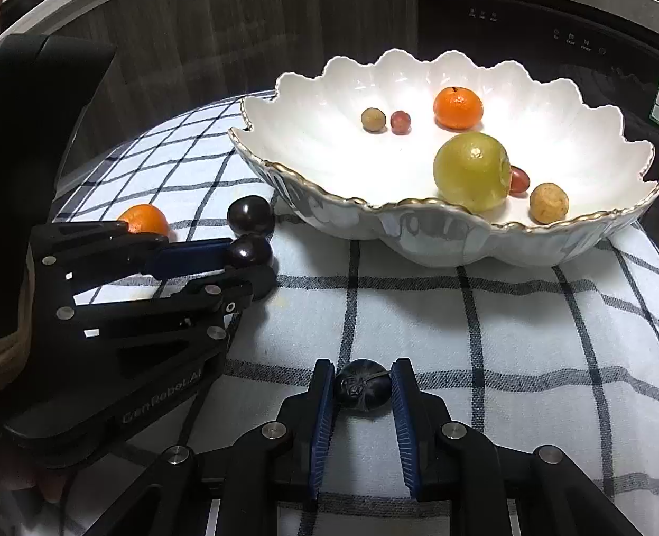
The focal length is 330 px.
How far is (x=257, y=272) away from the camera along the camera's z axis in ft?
0.521

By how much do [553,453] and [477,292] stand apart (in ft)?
0.350

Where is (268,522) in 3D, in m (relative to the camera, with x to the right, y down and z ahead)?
(-0.013, 0.048, 0.047)

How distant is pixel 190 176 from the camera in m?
0.275

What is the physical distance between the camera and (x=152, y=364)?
0.084m

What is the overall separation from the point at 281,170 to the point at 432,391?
4.24 inches

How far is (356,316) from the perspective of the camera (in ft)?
0.511

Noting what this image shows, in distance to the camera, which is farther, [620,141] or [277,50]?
[277,50]

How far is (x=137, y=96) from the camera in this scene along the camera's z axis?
0.501m

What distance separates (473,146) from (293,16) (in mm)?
599

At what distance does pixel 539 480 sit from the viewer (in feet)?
0.158

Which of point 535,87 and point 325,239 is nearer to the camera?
point 325,239

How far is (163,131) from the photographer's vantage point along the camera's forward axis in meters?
0.378

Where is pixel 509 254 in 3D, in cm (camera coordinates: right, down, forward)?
(7.2, -0.6, 11.7)

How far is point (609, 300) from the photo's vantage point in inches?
5.07

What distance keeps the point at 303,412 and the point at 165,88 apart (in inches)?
26.58
